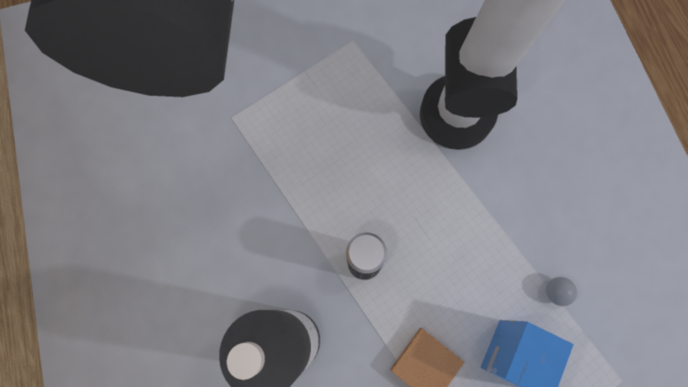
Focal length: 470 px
In terms of distance to the camera, between the bottle at pixel (268, 348) and the ball at pixel (561, 291) the larger belongs to the ball.
Between the surface at (291, 204) and the can at pixel (365, 255), the one more in the foreground is the can at pixel (365, 255).
The distance from the camera to the box at pixel (426, 362) is six hundred seventy-four millimetres.
Of the two, the surface at (573, 286) and the surface at (49, 61), the one nearest the camera is the surface at (573, 286).
The actual distance between the can at pixel (365, 255) and the ball at pixel (561, 291) is close to three hundred millimetres.
The surface at (541, 382) is at a depth of five hundred seventy-seven millimetres.
The distance of the surface at (49, 61) from the box at pixel (426, 362) is about eight hundred thirteen millimetres.
The estimated distance from the bottle at pixel (268, 348) to the surface at (458, 134) is four hundred sixty-one millimetres.
